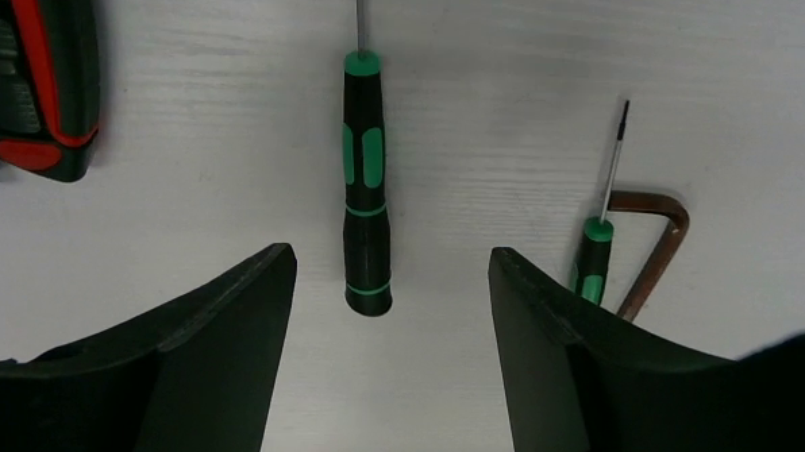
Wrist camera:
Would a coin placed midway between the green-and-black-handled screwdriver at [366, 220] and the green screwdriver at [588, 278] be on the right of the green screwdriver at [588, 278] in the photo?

no

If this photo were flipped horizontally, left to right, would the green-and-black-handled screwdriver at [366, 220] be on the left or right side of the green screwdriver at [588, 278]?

right

